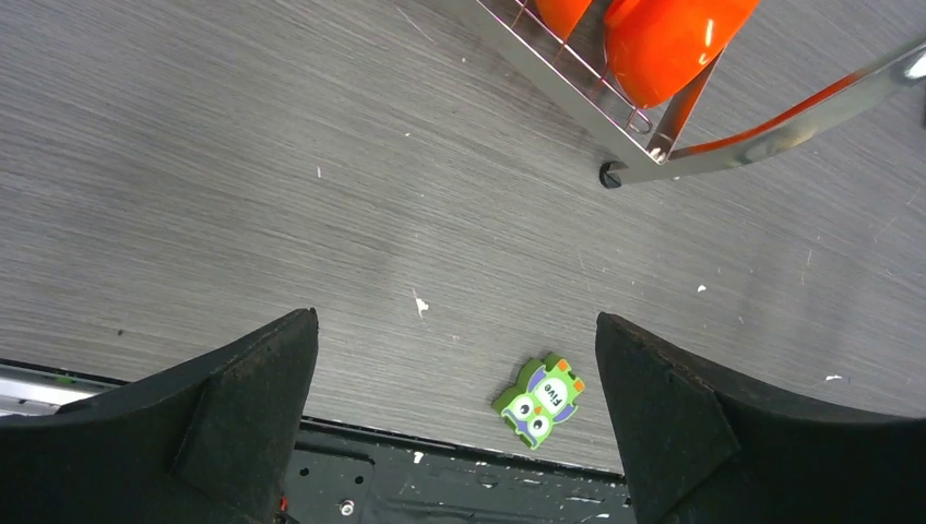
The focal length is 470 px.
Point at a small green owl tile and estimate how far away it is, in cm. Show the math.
Pixel: (535, 404)
Edge pixels: (510, 425), (570, 370)
Apparent size = sqrt((570 - 510)^2 + (425 - 370)^2) = 81 px
True size ≈ 6.7 cm
Depth = focal length * true size / apparent size = 470 * 6.7 / 81 = 38.9 cm
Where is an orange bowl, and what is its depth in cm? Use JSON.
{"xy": [669, 35], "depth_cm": 28.3}
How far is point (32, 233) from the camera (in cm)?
27.5
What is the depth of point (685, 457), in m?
0.088
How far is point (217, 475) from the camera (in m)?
0.088
